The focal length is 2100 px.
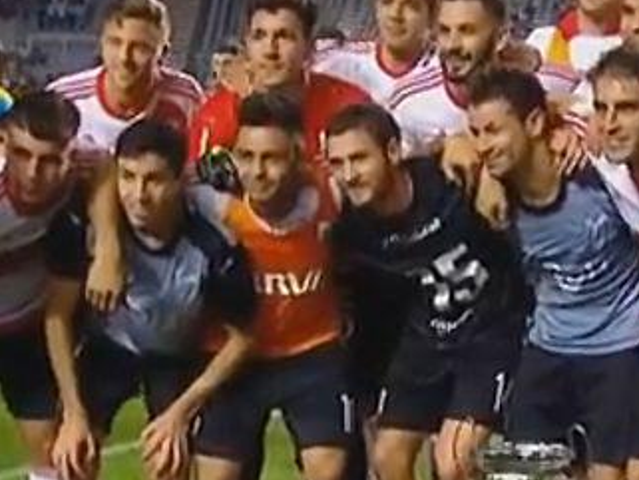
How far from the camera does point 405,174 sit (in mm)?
6282

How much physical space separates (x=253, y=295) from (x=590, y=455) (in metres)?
1.11

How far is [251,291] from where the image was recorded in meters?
6.32

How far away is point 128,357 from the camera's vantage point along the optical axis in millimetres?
6527

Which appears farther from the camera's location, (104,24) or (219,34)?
(219,34)

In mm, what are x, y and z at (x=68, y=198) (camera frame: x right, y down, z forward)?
(-744, -124, 6263)

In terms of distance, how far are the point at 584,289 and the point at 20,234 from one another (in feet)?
5.47

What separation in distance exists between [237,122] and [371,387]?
1.08 m

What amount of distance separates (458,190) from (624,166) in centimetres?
67

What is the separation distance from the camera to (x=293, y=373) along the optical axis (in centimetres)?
644

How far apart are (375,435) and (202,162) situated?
1049mm

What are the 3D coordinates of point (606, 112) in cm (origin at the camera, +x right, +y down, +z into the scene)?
(77, -34, 564)

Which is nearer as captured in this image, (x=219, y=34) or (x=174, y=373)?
(x=174, y=373)

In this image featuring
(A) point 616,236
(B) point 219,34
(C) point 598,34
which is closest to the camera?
(A) point 616,236

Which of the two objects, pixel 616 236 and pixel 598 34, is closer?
pixel 616 236

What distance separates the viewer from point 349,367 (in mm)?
6684

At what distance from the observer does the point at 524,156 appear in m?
5.90

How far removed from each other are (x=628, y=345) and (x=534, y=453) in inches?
22.1

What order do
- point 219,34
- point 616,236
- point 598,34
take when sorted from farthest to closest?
1. point 219,34
2. point 598,34
3. point 616,236

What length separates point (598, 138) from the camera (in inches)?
226

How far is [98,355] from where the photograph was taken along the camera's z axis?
21.5ft

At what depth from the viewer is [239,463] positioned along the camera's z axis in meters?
6.48

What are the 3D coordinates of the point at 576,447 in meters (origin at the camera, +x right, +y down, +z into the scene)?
(0.79, 0.63, 6.40)
